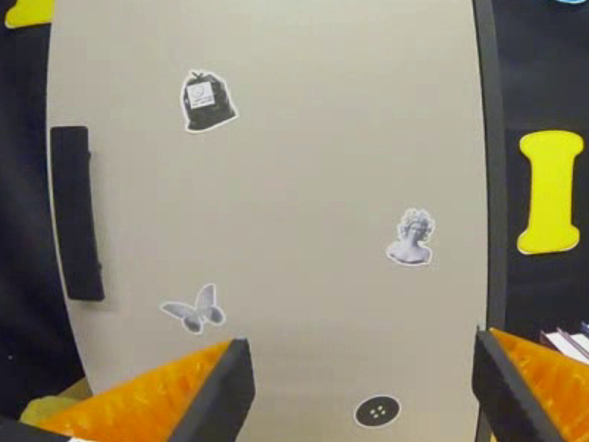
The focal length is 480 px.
Where along the depth axis is point (328,386), counting from the camera?
=> 37.1 centimeters.
the depth at the dark bar handle at pixel (74,213)?
=> 33.8 centimeters.
I want to know how far the beige door at pixel (272,176) is from point (504,245).
=> 19.0 centimeters.
does point (273,56) sit further than 20 centimeters away from the lens
Answer yes or no.
=> Yes.
Distance of point (504,245) from the lens?
=> 34.6 centimeters.
